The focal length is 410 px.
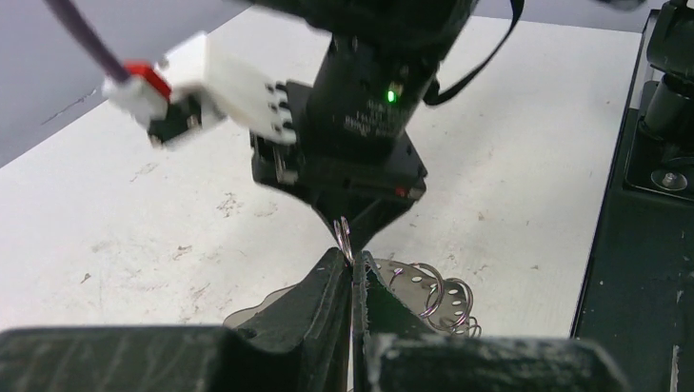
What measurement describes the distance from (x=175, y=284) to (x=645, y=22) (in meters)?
0.751

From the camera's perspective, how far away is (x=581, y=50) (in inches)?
22.65

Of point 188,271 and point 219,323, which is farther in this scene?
point 188,271

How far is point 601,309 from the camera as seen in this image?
30.8cm

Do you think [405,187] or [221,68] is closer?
[221,68]

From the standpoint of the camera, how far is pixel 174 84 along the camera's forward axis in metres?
0.188

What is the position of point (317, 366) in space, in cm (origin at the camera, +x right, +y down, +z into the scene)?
(-0.5, 2.9, 7.0)

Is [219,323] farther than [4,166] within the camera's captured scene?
No

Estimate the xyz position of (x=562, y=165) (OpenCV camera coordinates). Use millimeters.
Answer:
(227, -33, 424)

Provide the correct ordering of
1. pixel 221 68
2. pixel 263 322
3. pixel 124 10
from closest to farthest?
pixel 263 322 → pixel 221 68 → pixel 124 10

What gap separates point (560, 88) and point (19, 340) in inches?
23.26

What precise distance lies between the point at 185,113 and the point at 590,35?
62.9 cm

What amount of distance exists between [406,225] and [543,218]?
0.129 meters

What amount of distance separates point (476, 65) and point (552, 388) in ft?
2.013

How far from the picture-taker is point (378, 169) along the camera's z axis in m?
0.229

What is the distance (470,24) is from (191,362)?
0.736m

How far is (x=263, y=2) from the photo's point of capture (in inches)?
6.20

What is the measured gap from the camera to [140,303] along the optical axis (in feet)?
1.245

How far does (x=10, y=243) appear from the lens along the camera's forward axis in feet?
1.513

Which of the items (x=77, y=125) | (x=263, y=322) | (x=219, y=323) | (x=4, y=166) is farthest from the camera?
(x=77, y=125)

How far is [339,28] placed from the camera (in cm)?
17.2

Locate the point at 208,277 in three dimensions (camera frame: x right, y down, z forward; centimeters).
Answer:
(-13.0, 7.7, 38.9)

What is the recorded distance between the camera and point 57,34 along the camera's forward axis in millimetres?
628
